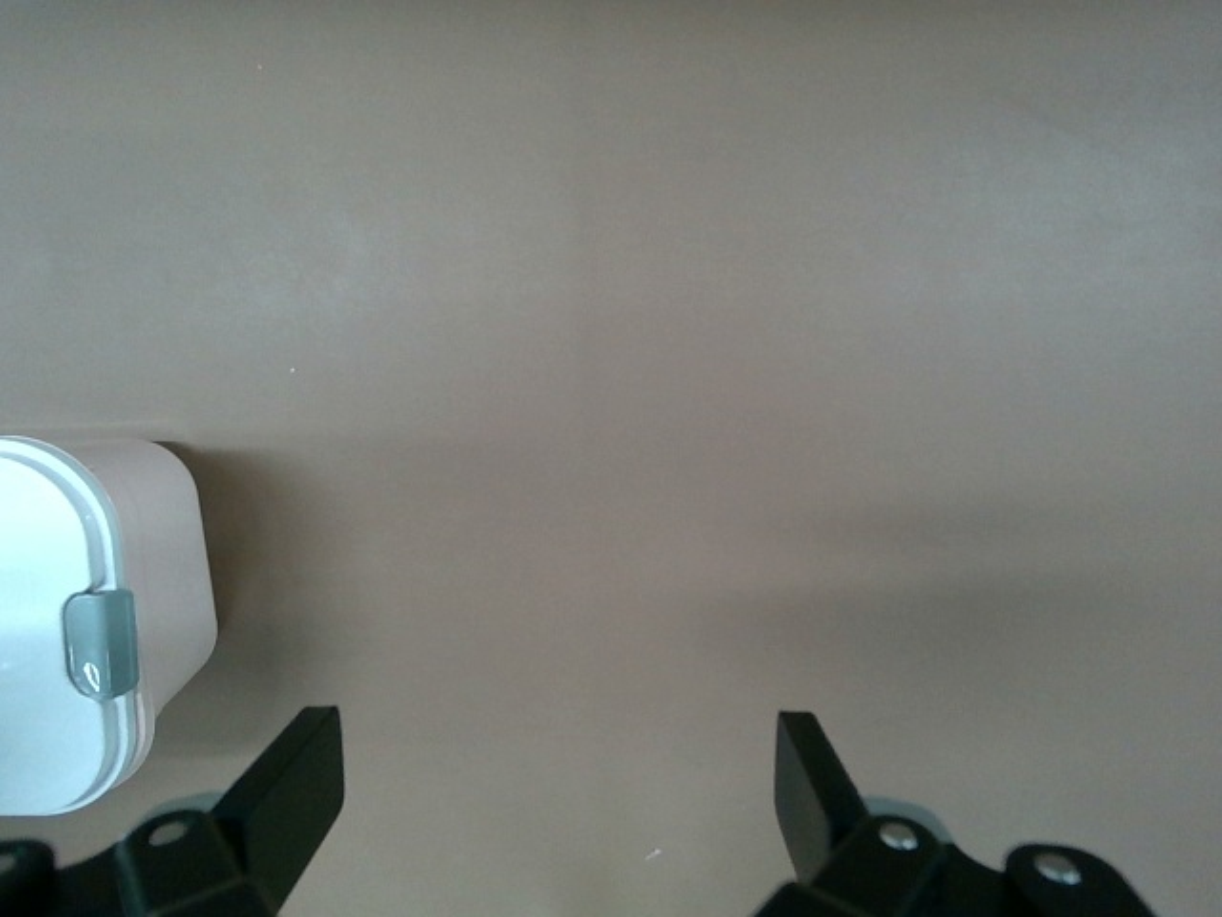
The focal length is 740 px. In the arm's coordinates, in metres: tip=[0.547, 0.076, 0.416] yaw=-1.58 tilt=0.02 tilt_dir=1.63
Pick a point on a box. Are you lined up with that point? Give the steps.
Box: pixel (165, 553)
Going straight down, the gripper lands at: (608, 476)
Error right in the image ≈ -0.300 m
Error up in the image ≈ -0.040 m
Image right, in the arm's axes = (cos(yaw), sin(yaw)) = (cos(-1.58), sin(-1.58)) = (-0.009, -1.000)
Image up, in the arm's axes = (-sin(yaw), cos(yaw)) = (1.000, -0.009)
Move = error right × image right + error up × image up = -0.300 × (-0.009, -1.000) + (-0.040) × (1.000, -0.009) = (-0.037, 0.300) m
Target = tip + move = (0.547, 0.076) + (-0.037, 0.300) = (0.510, 0.376) m
Distance to move = √((-0.037)² + 0.300²) = 0.302 m
Lined up (within 0.02 m)? 0.302 ≥ 0.02, so no
